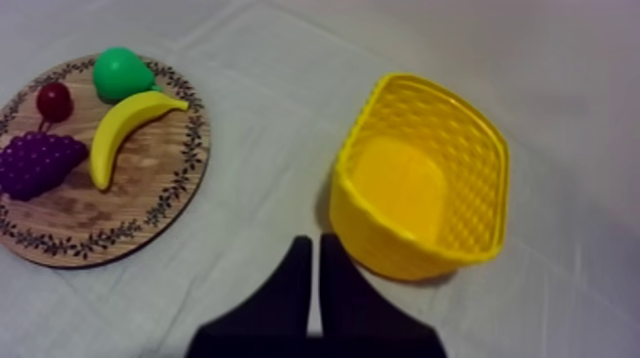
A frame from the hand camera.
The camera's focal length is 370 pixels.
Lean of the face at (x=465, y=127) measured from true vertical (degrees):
9
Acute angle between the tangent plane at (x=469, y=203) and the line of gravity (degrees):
18
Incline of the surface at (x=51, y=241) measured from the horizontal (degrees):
8
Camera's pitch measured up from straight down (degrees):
36
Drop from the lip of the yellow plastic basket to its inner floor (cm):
10.5
